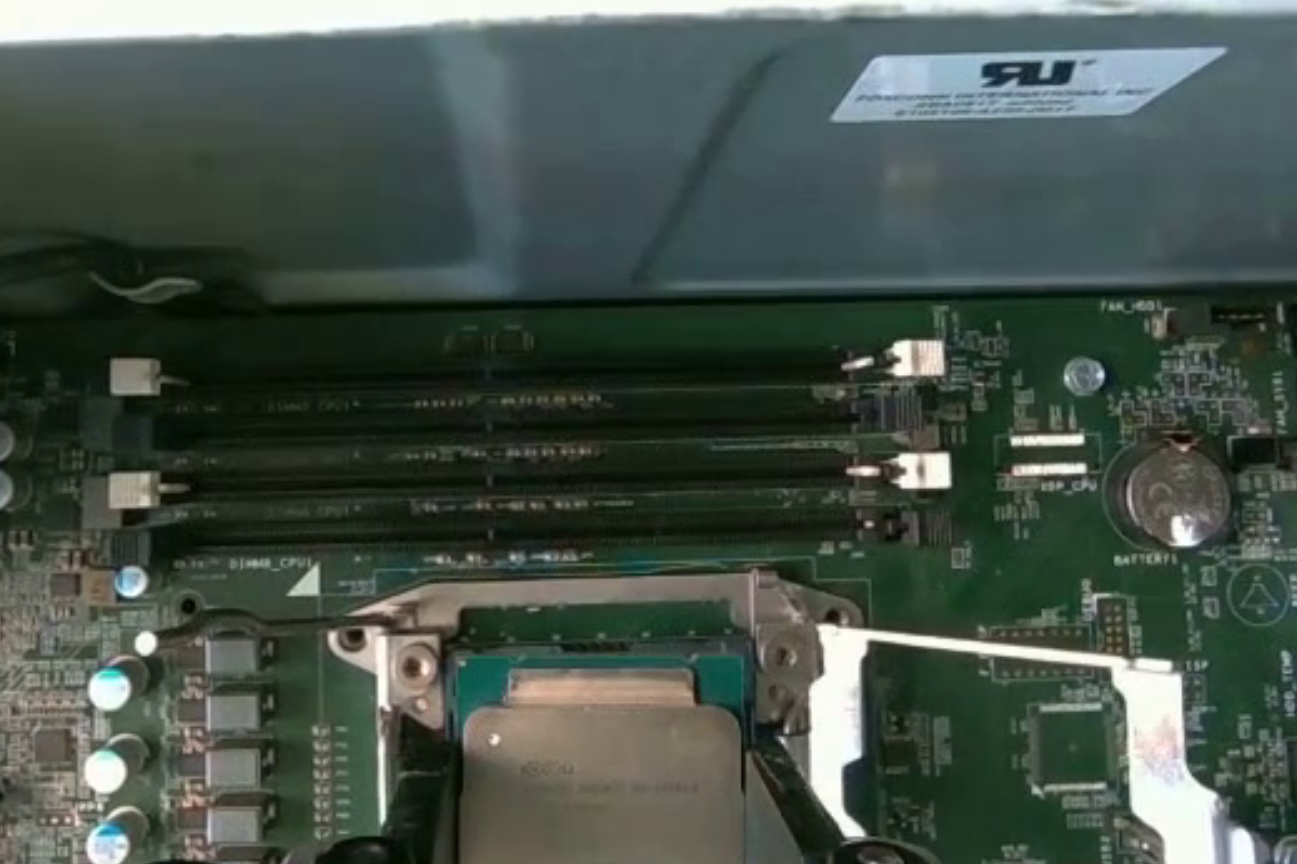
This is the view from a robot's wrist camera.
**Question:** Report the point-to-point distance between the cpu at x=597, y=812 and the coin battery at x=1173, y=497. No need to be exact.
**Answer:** approximately 13 cm

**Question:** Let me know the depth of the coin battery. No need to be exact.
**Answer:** approximately 19 cm

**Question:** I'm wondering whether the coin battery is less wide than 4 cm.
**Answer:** yes

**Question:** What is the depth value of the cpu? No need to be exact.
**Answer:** approximately 15 cm

